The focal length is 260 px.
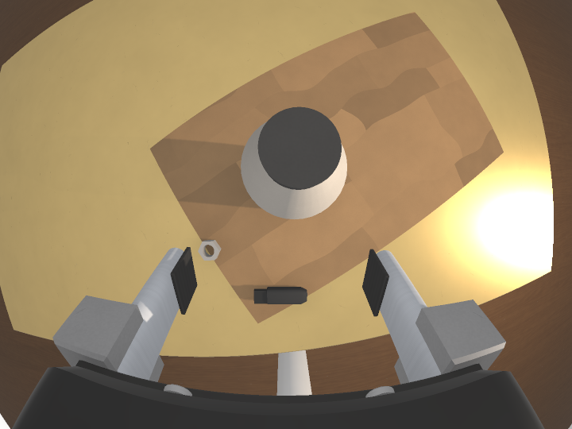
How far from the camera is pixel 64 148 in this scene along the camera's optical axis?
0.249 meters

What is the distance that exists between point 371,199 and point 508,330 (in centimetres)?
170.3

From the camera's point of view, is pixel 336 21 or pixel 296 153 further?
pixel 336 21

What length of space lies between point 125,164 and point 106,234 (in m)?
0.086

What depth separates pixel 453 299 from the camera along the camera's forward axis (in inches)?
10.36

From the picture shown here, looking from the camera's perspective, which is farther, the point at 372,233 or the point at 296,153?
the point at 372,233

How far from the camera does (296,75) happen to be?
0.813 feet

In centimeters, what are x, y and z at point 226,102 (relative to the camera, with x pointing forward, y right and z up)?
(24.9, -6.2, 11.8)

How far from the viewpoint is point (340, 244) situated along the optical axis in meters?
0.258

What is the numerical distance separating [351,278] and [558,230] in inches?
75.95

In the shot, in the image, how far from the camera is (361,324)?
0.863 ft

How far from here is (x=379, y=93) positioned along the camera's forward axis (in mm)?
249

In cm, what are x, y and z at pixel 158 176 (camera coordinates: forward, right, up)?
(25.3, -13.7, 4.1)

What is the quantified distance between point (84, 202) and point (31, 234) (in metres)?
0.143

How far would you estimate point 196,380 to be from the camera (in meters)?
1.059

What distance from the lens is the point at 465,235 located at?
0.259m

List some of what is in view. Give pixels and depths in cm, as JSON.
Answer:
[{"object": "plug", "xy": [280, 295], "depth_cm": 24.5}, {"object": "bottle", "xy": [295, 163], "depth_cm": 8.9}, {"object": "nut", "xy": [205, 254], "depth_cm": 25.0}]

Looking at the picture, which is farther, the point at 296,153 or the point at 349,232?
the point at 349,232
